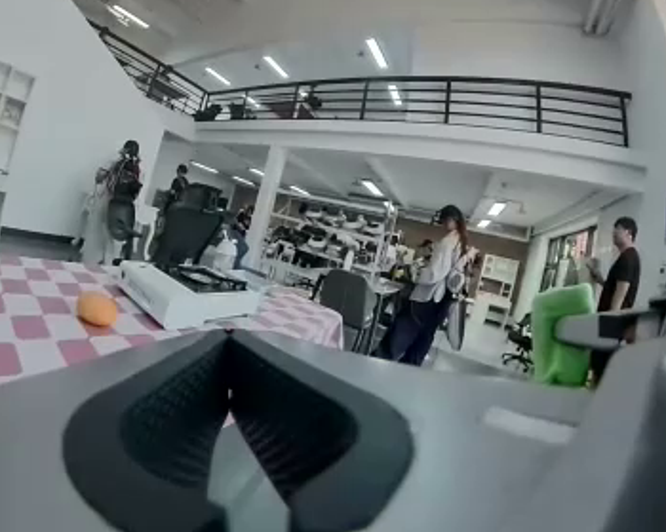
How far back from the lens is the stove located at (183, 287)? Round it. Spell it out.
Sixty-four centimetres
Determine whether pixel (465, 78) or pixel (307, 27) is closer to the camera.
Pixel (465, 78)
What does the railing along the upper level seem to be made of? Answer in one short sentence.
It seems to be made of dark-painted metal.
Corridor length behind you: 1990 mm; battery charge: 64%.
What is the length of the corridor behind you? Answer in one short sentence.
The corridor behind me is 1990 mm long.
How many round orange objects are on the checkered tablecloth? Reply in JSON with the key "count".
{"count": 1}
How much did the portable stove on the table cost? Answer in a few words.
Can't tell from the photo.
